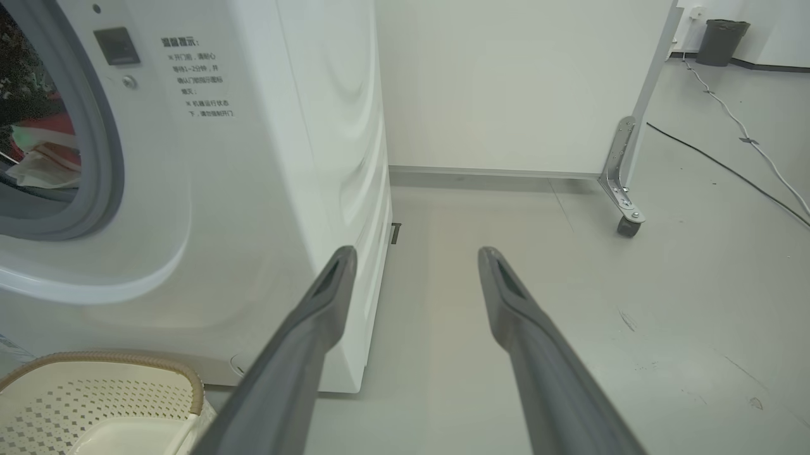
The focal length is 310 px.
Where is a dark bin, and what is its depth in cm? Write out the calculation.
Location: (724, 30)
Opposite edges: (703, 37), (736, 46)
Size in pixels = sqrt((736 - 703)^2 + (46 - 37)^2) = 34 px
Physical size ≈ 24.1 cm
Distance = focal length * physical size / size in pixels = 310 * 24.1 / 34 = 219.7 cm
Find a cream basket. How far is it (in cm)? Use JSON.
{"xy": [111, 403], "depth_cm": 41.6}
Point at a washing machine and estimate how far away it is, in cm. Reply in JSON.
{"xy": [167, 250], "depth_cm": 29.3}
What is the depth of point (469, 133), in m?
0.77
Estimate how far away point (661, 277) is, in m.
0.63
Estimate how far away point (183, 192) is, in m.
0.25
